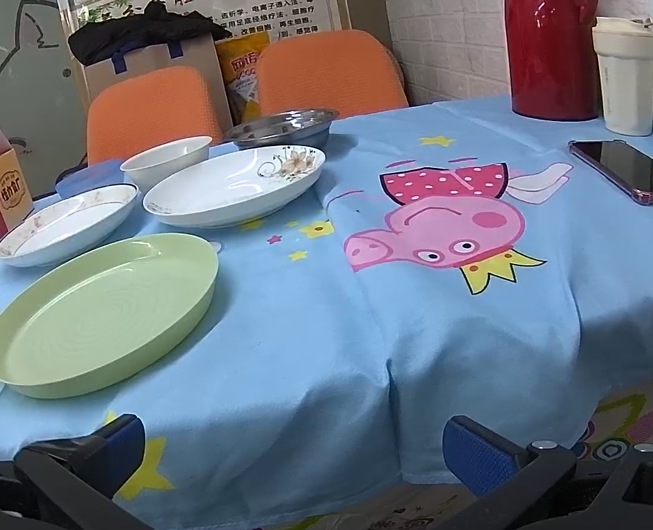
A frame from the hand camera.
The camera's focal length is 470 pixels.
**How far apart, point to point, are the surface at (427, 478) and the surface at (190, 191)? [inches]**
~14.4 inches

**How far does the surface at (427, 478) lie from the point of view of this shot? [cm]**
Its depth is about 21.5 centimetres.

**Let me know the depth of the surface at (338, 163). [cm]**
Somewhere near 49.6 centimetres.

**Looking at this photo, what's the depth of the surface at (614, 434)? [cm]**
29.0 centimetres or so.

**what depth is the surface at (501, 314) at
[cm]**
22.5 centimetres.

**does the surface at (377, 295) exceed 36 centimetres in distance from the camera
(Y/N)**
N

